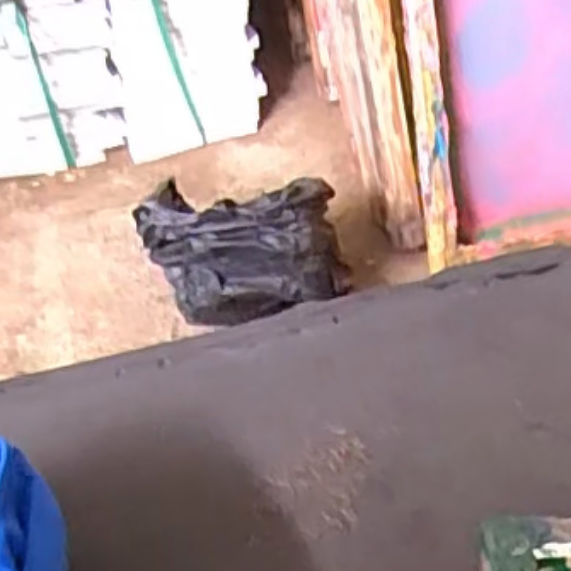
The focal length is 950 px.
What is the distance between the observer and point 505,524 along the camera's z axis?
642mm

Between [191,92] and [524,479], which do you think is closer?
[524,479]

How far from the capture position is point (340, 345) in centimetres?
76.9

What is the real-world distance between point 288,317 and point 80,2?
417 mm

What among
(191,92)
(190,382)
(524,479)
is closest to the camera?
(524,479)

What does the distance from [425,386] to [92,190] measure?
0.497m

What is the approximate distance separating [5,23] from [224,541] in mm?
568

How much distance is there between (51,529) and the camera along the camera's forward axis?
1.846ft

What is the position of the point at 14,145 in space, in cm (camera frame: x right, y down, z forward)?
(-30.1, -15.5, 108.8)

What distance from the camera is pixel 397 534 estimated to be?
0.670m

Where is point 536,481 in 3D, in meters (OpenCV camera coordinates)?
(0.183, 0.144, 0.686)

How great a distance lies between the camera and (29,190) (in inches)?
42.19

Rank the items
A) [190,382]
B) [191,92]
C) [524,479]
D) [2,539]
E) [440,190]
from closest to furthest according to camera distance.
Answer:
[2,539] < [524,479] < [190,382] < [440,190] < [191,92]

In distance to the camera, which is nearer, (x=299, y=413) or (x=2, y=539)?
(x=2, y=539)

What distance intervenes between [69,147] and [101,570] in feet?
1.838

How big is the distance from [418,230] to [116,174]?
354 millimetres

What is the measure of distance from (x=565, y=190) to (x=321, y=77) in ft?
1.157

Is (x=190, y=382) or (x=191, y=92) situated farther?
(x=191, y=92)

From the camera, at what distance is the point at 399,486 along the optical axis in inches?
27.29

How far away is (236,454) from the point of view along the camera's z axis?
2.350 ft

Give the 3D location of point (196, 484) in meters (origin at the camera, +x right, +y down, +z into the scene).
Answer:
(-0.065, 0.147, 0.703)

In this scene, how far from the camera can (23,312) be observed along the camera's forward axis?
3.084 feet

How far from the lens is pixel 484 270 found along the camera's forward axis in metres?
0.804
